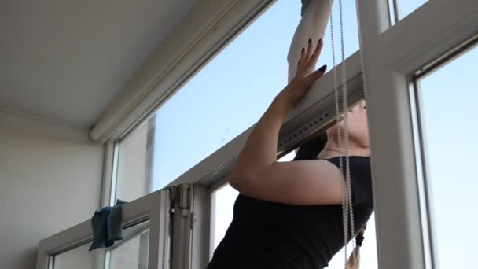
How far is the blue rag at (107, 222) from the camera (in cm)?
363.0
